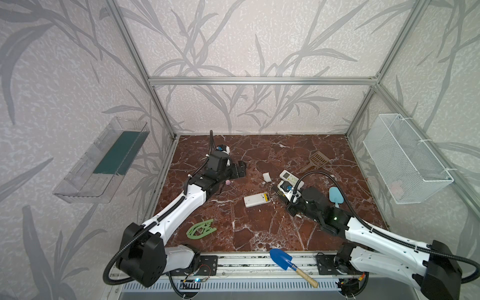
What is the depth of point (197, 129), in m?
1.266
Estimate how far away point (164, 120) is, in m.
1.146
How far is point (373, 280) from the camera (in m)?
0.731
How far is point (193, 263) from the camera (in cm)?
66.1
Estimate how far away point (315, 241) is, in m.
0.823
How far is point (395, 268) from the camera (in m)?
0.518
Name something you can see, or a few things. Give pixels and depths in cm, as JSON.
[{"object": "green plastic hanger", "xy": [201, 229], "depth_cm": 85.3}, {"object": "blue shovel wooden handle", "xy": [282, 259], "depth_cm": 76.8}]
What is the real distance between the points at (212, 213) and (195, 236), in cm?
12.6
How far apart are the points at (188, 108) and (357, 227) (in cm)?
103.8
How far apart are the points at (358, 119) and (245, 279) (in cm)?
107.7
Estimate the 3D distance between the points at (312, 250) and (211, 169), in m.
0.576
